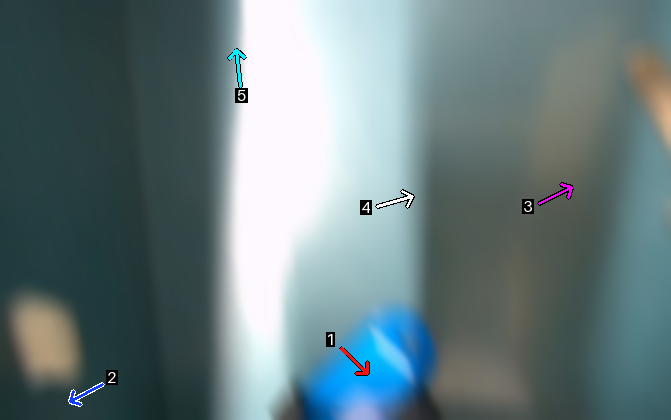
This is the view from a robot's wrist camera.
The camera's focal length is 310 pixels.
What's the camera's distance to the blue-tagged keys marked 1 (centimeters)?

Approx. 7.9 cm

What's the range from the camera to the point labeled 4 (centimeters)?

Approx. 7.2 cm

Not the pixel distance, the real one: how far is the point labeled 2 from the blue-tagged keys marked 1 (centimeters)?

Approx. 7.0 cm

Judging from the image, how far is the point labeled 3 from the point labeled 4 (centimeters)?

Approx. 3.8 cm

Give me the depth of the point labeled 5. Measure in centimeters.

Approx. 6.8 cm

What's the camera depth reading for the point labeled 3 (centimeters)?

Approx. 7.0 cm

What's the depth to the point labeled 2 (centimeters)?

Approx. 7.2 cm

